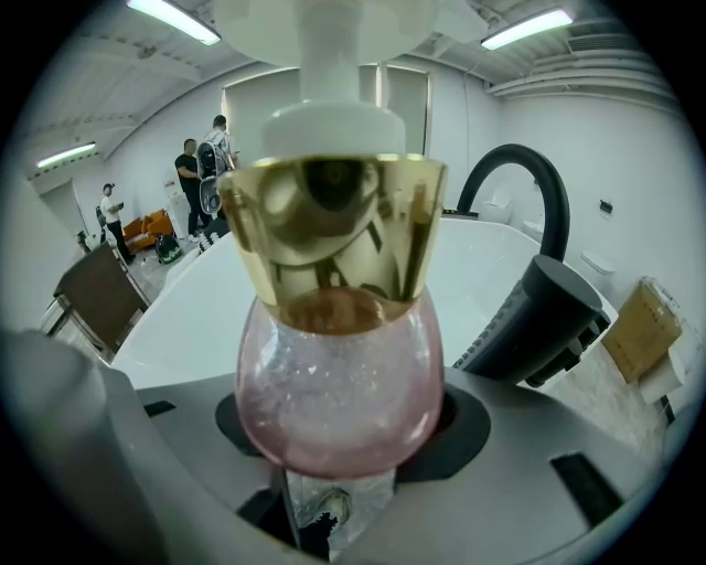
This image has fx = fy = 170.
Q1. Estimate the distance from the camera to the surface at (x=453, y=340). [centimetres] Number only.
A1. 69.7

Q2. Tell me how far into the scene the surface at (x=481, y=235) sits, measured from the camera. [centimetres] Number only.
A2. 74.1

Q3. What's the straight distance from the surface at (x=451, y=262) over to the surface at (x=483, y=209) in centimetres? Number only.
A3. 239.2

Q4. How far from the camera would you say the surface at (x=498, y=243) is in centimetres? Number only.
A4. 73.3

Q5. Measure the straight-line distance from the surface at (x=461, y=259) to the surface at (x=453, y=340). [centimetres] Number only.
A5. 40.3

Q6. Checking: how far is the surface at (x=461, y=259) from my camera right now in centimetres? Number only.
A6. 76.0

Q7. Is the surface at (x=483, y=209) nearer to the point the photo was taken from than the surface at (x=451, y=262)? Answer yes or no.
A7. no

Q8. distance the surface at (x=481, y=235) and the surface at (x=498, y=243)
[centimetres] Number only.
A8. 11.8

